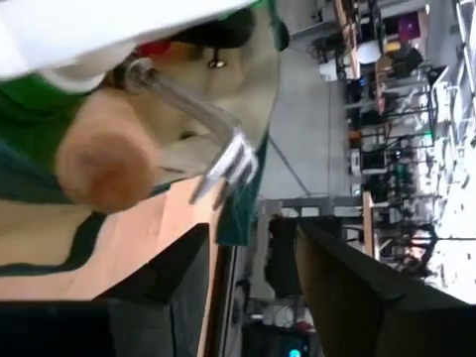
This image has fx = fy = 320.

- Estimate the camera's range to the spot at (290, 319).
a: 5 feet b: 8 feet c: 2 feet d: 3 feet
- b
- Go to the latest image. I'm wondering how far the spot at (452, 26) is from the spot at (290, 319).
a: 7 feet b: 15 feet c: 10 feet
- b
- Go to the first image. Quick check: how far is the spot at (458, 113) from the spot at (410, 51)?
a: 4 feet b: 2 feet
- a
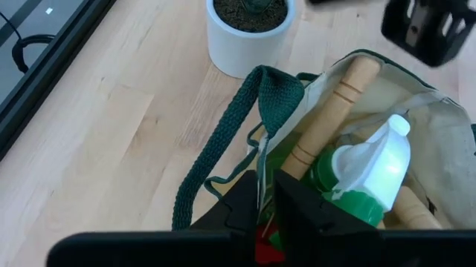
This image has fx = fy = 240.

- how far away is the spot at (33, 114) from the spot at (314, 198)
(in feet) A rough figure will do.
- 1 foot.
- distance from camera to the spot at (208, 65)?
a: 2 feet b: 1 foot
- b
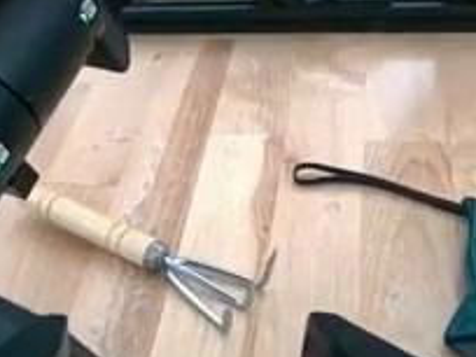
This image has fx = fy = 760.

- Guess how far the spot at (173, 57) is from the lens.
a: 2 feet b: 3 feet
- a
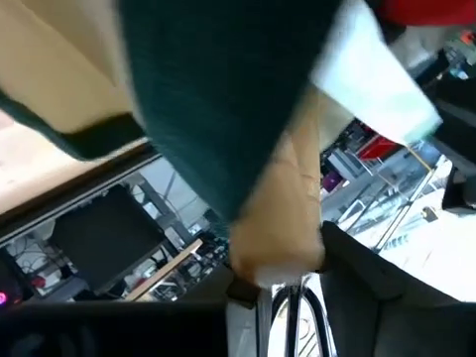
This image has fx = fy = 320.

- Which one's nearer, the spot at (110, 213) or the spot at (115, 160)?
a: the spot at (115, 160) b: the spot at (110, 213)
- a
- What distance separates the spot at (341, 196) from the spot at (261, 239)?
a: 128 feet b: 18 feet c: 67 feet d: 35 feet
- b
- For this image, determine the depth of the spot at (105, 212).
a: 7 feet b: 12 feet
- a
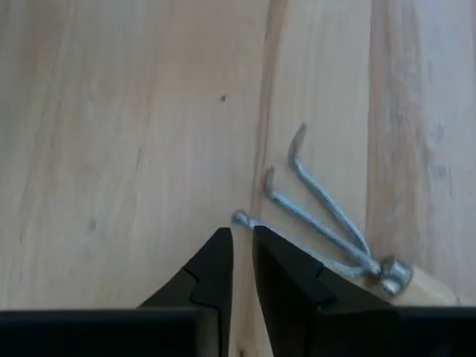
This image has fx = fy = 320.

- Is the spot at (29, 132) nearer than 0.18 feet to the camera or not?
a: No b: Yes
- a
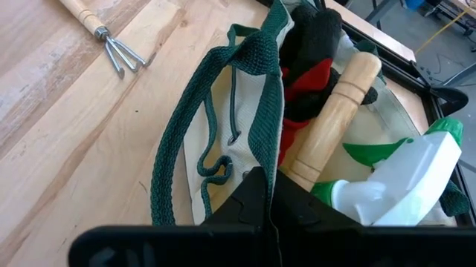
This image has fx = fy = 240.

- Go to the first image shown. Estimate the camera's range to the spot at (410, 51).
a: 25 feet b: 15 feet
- b
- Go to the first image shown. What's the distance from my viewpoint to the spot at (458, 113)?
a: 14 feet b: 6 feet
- a
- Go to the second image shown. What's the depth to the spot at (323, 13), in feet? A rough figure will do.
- 1 foot.
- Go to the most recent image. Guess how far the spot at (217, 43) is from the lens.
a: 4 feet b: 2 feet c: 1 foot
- c
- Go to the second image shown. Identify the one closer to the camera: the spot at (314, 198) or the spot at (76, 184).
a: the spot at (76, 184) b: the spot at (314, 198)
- b
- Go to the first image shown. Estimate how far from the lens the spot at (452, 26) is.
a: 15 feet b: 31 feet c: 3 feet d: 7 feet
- a
